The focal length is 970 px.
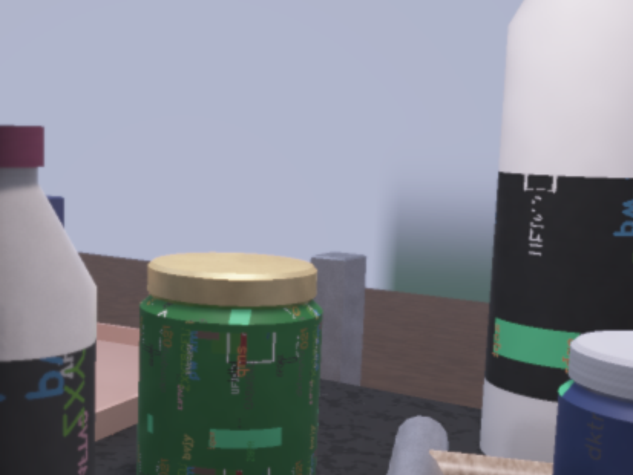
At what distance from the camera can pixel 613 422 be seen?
0.34 meters

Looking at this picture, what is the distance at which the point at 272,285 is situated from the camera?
15.74 inches

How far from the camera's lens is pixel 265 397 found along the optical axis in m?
0.40

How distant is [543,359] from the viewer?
20.25 inches

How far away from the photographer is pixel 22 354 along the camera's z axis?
0.919 ft

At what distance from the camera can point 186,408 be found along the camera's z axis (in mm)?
399

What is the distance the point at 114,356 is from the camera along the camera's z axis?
0.71 m

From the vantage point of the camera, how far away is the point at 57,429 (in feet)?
0.95
